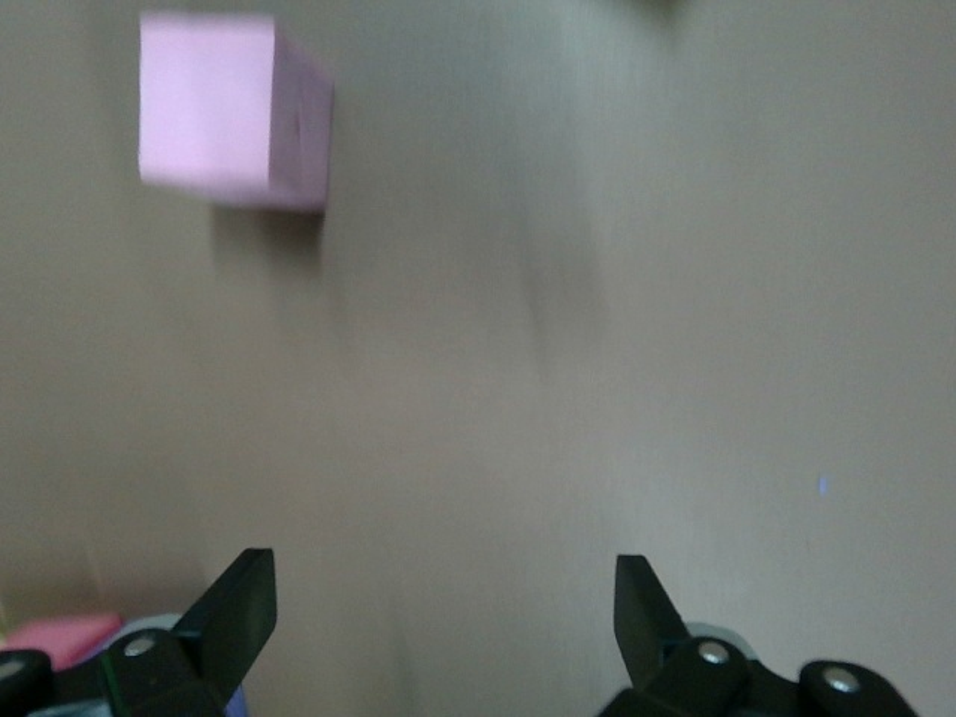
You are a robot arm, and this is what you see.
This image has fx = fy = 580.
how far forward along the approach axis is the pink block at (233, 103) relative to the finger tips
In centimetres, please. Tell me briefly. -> The pink block at (233, 103): 8.5 cm.
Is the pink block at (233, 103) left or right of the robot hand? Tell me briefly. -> Going by the photo, left.
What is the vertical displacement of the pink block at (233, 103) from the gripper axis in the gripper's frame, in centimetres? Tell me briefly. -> 16.2 cm up.
